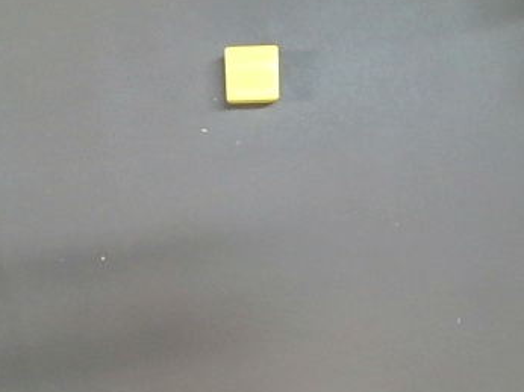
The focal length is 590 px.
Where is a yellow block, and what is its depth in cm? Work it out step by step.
Pixel: (252, 64)
Edges: (252, 46), (252, 103)
Apparent size = 103 − 46 = 57 px
Physical size ≈ 5.2 cm
Depth = focal length × physical size ÷ apparent size = 590 × 5.2 ÷ 57 = 53.8 cm
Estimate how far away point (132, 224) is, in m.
0.622
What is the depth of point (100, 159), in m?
0.609
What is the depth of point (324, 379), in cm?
65.4
